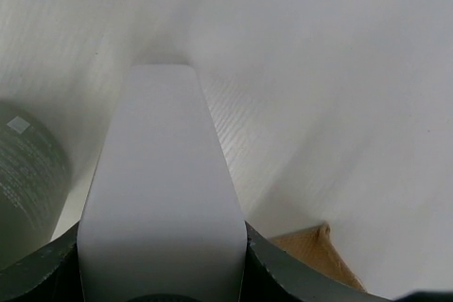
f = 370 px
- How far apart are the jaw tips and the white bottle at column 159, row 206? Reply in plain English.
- The white bottle at column 159, row 206 is located 4.9 cm from the end effector's fingertips.
